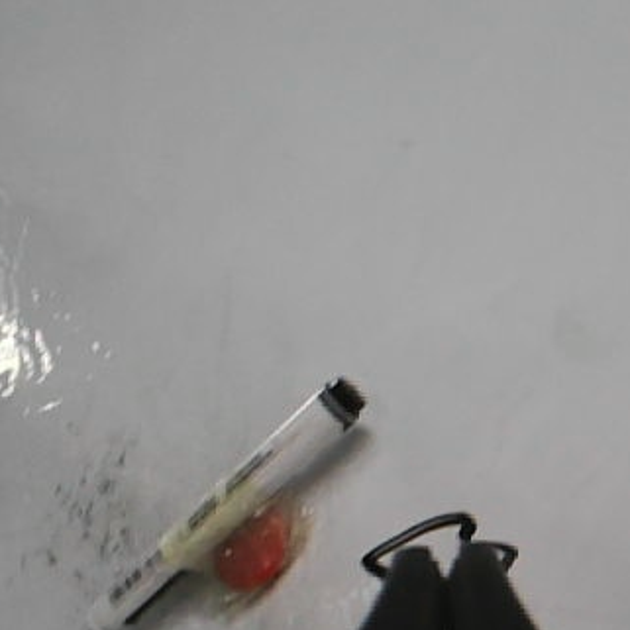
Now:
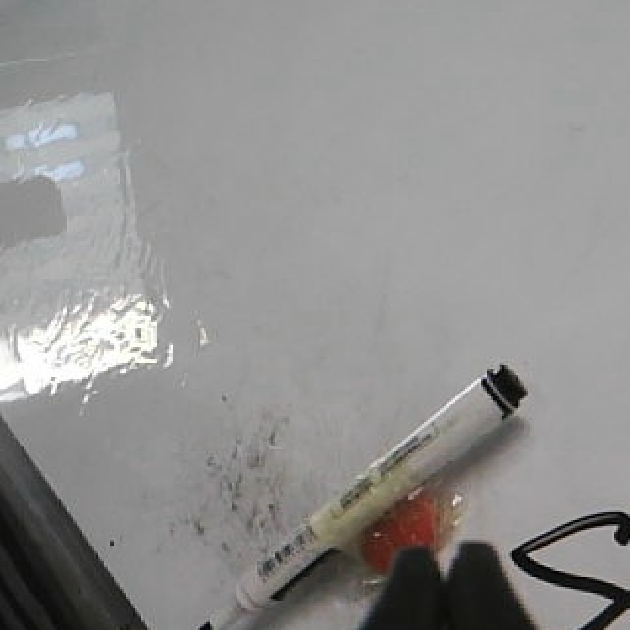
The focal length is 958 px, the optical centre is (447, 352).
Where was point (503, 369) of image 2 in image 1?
[340, 382]
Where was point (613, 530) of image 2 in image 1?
[455, 530]
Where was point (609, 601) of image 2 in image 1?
hidden
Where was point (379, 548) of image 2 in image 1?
[232, 565]
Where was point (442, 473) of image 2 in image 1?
[288, 488]
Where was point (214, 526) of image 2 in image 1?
[66, 555]
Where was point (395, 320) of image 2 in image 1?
[240, 337]
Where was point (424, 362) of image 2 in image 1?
[270, 377]
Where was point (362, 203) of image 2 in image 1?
[203, 219]
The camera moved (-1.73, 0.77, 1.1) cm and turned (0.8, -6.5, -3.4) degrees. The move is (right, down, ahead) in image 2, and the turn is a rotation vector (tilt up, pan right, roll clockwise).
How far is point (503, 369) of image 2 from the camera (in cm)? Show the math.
In image 1: (340, 382)
Lens distortion: small
Corrected for the turn = (340, 382) rotated by (-0.8, 6.5, 3.4) degrees = (447, 392)
Parallax in x = 447 - 503 = -56 px
Pixels from centre = 447 - 447 = 0 px
Depth = (focal length * move right - pixels from centre * move ahead) / parallax = (958 * (-1.73) - 0 * 1.1) / (-56) = (-1657.34 - 0) / (-56) = -1657.34 / (-56) = 29.6 cm
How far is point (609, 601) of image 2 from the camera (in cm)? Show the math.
In image 1: hidden, so can't triangulate
Depth by eye: about 27.2 cm
